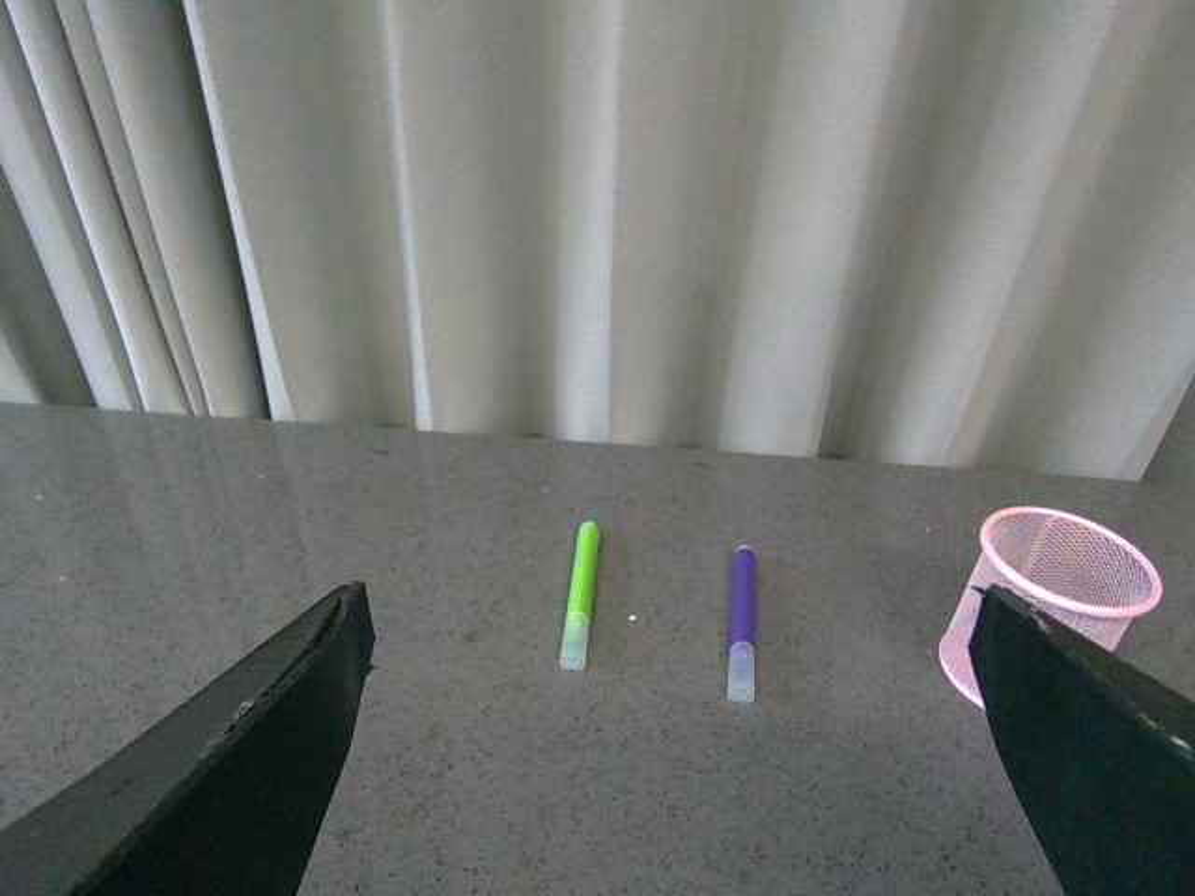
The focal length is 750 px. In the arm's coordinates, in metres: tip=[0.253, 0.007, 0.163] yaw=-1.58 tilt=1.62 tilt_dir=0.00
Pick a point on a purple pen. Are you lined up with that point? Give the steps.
Purple pen: pixel (740, 671)
Spot straight below the gripper: below the image
Error right in the image ≈ 0.083 m
Error up in the image ≈ 0.257 m
Image right, in the arm's axes = (cos(yaw), sin(yaw)) = (cos(-1.58), sin(-1.58)) = (-0.009, -1.000)
Image up, in the arm's axes = (-sin(yaw), cos(yaw)) = (1.000, -0.009)
Move = error right * image right + error up * image up = 0.083 * (-0.009, -1.000) + 0.257 * (1.000, -0.009) = (0.256, -0.085) m
New position = tip + move = (0.253, 0.007) + (0.256, -0.085) = (0.509, -0.078) m
Distance to move = sqrt(0.256^2 + (-0.085)^2) = 0.270 m
Lined up (within 0.02 m)? 0.270 >= 0.02, so no
